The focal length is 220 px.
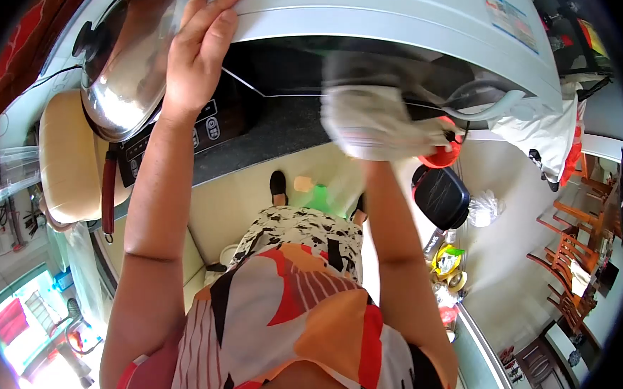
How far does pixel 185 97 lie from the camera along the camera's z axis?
0.503 feet

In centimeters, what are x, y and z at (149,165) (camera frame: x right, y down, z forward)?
(-16.5, -3.0, 17.6)

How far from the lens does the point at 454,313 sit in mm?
1258

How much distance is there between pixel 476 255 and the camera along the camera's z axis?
3.890 ft

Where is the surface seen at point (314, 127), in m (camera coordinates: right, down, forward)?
(0.006, -0.127, 0.400)

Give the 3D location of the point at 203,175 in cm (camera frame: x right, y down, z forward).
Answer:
(-23.9, -4.2, 44.1)

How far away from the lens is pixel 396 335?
18.6 cm

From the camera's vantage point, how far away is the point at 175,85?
0.468 ft

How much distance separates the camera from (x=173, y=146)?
175 millimetres

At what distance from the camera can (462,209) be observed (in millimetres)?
1131

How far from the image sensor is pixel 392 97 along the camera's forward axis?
269 millimetres

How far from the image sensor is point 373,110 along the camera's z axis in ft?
0.895
